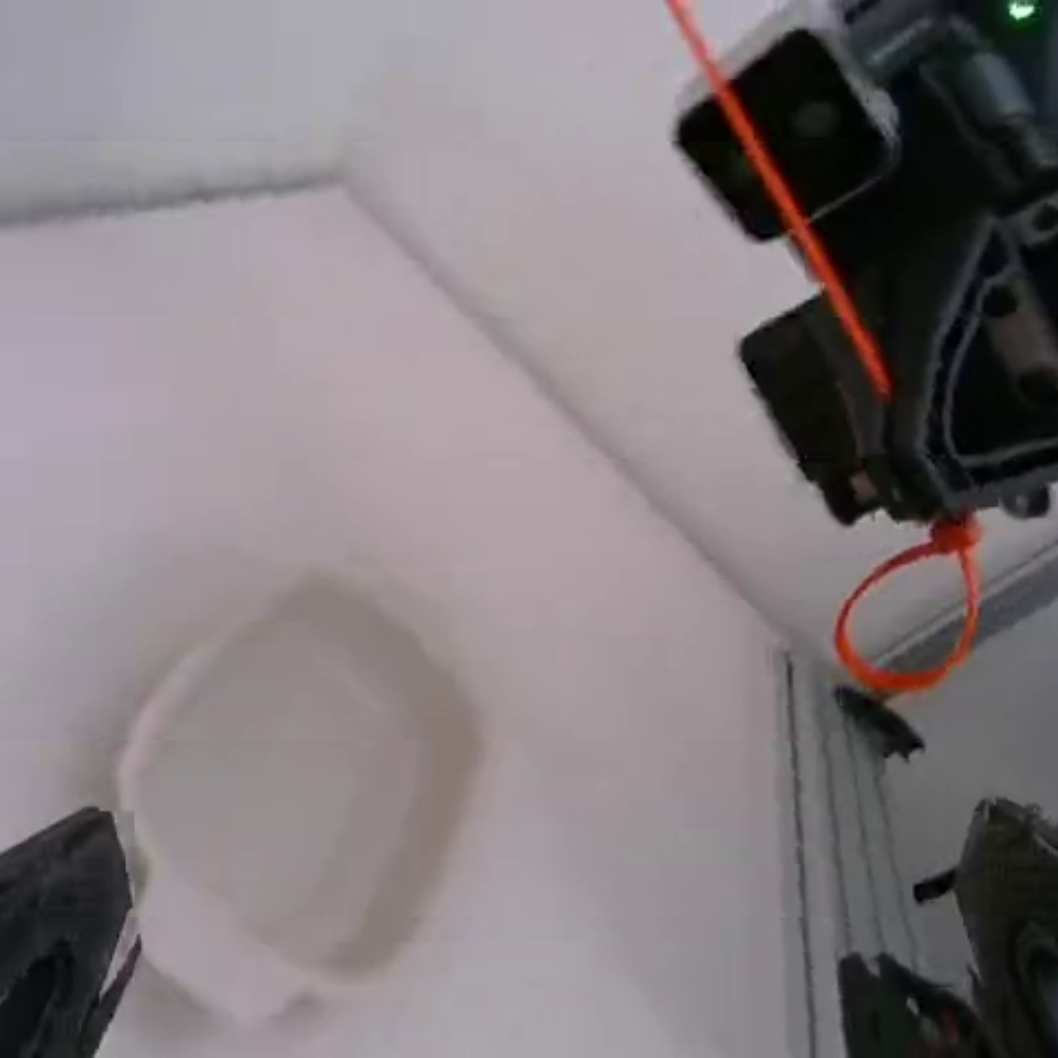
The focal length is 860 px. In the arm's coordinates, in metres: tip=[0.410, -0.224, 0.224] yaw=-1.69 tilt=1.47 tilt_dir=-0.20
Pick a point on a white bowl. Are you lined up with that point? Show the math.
White bowl: pixel (305, 794)
Where the gripper would land, going straight down: below the picture
Error right in the picture ≈ 0.061 m
Error up in the picture ≈ 0.199 m
Picture right, in the arm's axes = (cos(yaw), sin(yaw)) = (cos(-1.69), sin(-1.69)) = (-0.119, -0.993)
Picture up, in the arm's axes = (-sin(yaw), cos(yaw)) = (0.993, -0.119)
Move = error right * picture right + error up * picture up = 0.061 * (-0.119, -0.993) + 0.199 * (0.993, -0.119) = (0.190, -0.084) m
Goal = tip + move = (0.410, -0.224) + (0.190, -0.084) = (0.600, -0.308) m
Length of the move = sqrt(0.190^2 + (-0.084)^2) = 0.208 m
Lined up (within 0.02 m)? 0.208 >= 0.02, so no
